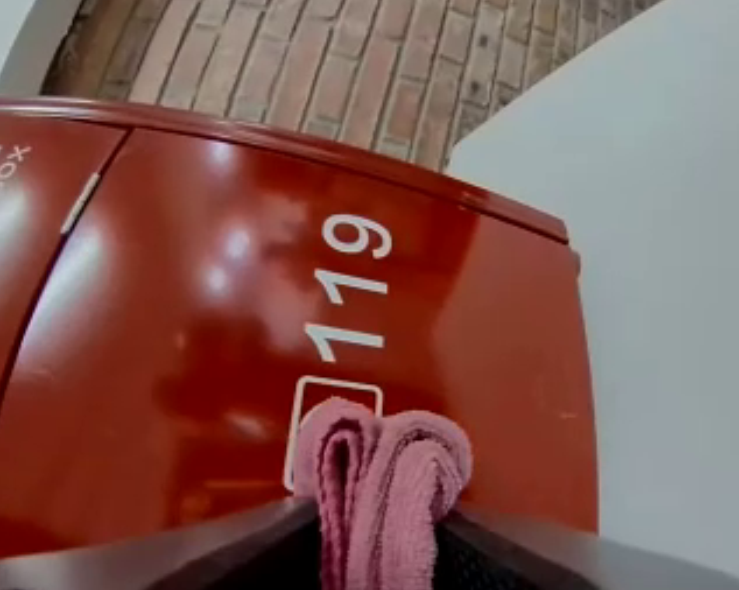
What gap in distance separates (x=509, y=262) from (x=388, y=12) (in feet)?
1.973

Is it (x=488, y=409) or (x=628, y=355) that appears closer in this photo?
(x=488, y=409)

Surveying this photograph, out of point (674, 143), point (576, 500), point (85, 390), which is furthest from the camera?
point (674, 143)

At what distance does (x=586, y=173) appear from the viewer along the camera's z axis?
0.254 m

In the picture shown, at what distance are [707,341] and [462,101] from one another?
0.576 meters

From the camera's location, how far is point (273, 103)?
0.520 m

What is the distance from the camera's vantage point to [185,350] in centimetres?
13.3

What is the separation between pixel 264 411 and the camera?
130mm

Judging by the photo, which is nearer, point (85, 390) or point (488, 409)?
point (85, 390)

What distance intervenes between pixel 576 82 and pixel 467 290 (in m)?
0.265

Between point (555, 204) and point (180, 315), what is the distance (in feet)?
0.977

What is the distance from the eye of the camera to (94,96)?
1.514ft

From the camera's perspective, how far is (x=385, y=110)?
554mm

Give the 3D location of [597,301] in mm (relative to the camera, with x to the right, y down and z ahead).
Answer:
(160, 3, 220)

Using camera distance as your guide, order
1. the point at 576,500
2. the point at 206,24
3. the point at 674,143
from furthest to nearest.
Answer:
the point at 206,24 → the point at 674,143 → the point at 576,500

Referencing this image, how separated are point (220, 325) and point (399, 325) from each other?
0.079m

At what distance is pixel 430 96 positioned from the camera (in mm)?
567

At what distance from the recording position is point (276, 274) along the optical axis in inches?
6.20

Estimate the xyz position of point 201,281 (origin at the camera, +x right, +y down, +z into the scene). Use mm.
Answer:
(-74, -7, 147)

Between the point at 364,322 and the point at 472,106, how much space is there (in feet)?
1.917

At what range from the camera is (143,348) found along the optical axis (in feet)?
0.422

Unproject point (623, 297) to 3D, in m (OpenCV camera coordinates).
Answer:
(0.166, -0.001, 0.199)

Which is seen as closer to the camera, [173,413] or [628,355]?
[173,413]
